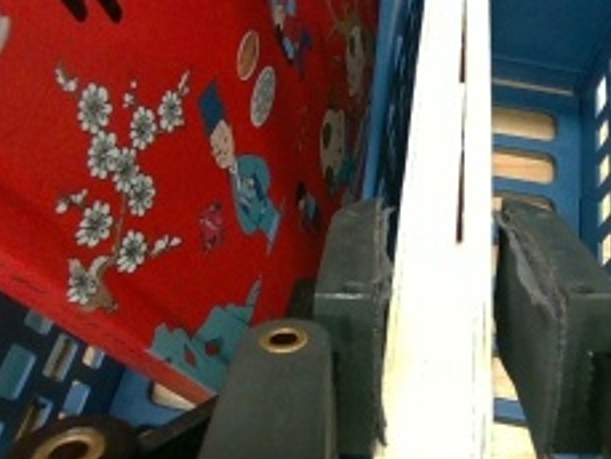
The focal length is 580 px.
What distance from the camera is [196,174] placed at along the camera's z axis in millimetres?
118

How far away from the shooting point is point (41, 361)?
0.169 meters

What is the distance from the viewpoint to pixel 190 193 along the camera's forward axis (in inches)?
4.58

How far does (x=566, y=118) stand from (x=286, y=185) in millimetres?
162

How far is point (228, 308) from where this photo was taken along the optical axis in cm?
13.5

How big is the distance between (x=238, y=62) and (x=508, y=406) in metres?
0.149

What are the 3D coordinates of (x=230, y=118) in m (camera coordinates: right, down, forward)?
(-0.016, -0.024, 0.128)

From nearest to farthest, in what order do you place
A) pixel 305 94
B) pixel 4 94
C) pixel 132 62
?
pixel 4 94 → pixel 132 62 → pixel 305 94

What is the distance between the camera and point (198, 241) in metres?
0.121

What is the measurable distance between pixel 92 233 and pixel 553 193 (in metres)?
0.200

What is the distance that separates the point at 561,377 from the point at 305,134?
11.5 centimetres

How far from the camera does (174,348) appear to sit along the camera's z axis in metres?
0.117

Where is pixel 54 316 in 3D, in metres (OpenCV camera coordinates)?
(-0.039, 0.014, 0.099)

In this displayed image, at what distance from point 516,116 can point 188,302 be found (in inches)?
7.77

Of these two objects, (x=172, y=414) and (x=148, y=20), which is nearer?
(x=148, y=20)

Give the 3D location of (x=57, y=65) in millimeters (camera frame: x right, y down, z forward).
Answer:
(-33, -22, 83)

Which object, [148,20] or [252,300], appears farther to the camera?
[252,300]

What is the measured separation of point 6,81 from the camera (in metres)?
0.076

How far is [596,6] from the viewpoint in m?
0.222

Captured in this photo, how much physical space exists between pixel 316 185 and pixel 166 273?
0.079 m

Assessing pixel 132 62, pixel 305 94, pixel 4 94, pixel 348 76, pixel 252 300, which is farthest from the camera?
pixel 348 76

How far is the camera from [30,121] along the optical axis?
8.0 centimetres

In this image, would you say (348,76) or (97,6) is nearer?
(97,6)
